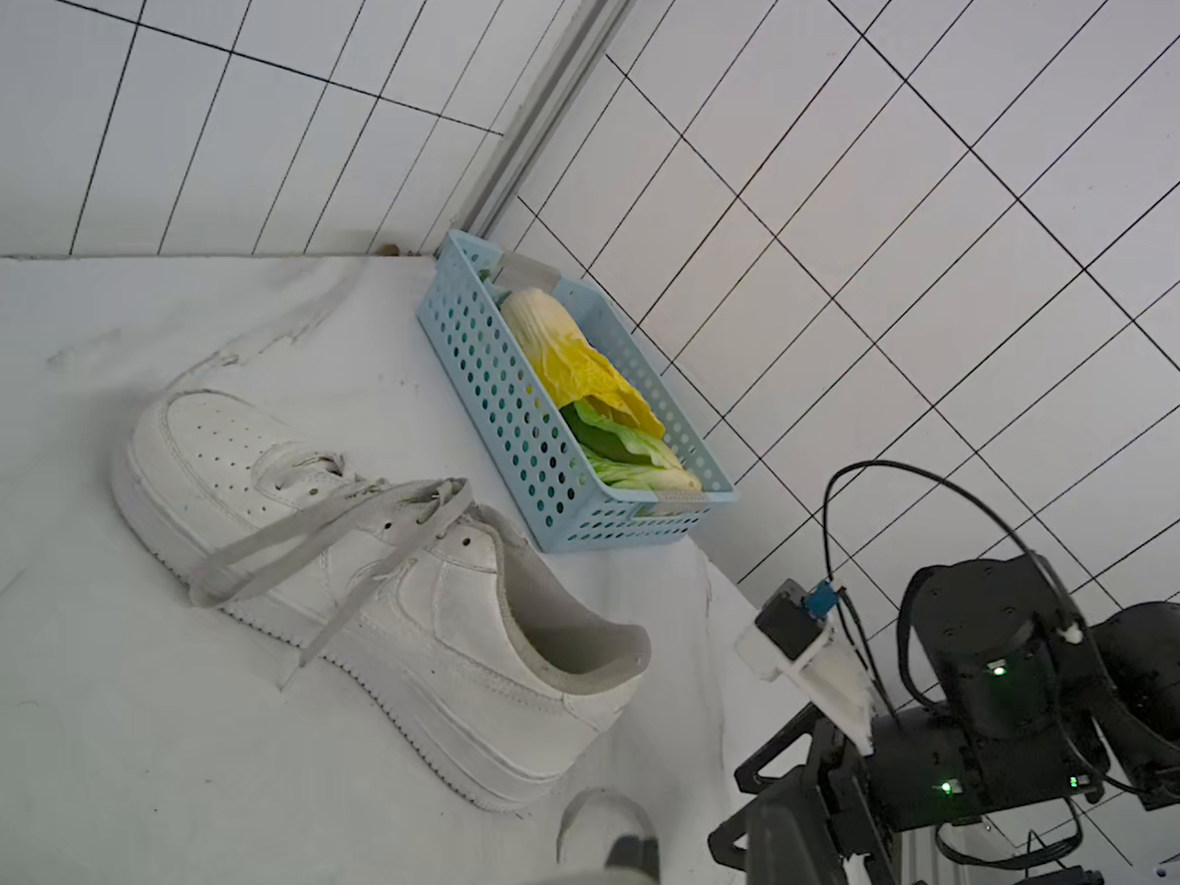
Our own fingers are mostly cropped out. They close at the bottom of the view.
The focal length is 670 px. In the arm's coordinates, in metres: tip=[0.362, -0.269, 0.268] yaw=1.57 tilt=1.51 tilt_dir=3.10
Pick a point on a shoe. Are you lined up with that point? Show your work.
Shoe: at (389, 576)
Going straight down, the gripper lands: below the picture
Offset right in the picture ≈ -0.035 m
Offset up in the picture ≈ 0.187 m
Picture right, in the arm's axes = (cos(yaw), sin(yaw)) = (cos(1.57), sin(1.57)) = (0.001, 1.000)
Picture up, in the arm's axes = (-sin(yaw), cos(yaw)) = (-1.000, 0.001)
Move = offset right × picture right + offset up × picture up = -0.035 × (0.001, 1.000) + 0.187 × (-1.000, 0.001) = (-0.187, -0.035) m
New position = tip + move = (0.362, -0.269) + (-0.187, -0.035) = (0.175, -0.304) m
Distance to move = √((-0.187)² + (-0.035)²) = 0.190 m
Lined up (within 0.02 m)? 0.190 ≥ 0.02, so no
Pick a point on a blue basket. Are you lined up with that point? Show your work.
Blue basket: at (575, 513)
Going straight down, the gripper lands: below the picture
Offset right in the picture ≈ 0.062 m
Offset up in the picture ≈ 0.352 m
Picture right, in the arm's axes = (cos(yaw), sin(yaw)) = (cos(1.57), sin(1.57)) = (0.001, 1.000)
Picture up, in the arm's axes = (-sin(yaw), cos(yaw)) = (-1.000, 0.001)
Move = offset right × picture right + offset up × picture up = 0.062 × (0.001, 1.000) + 0.352 × (-1.000, 0.001) = (-0.352, 0.062) m
New position = tip + move = (0.362, -0.269) + (-0.352, 0.062) = (0.010, -0.207) m
Distance to move = √((-0.352)² + 0.062²) = 0.357 m
Lined up (within 0.02 m)? 0.357 ≥ 0.02, so no
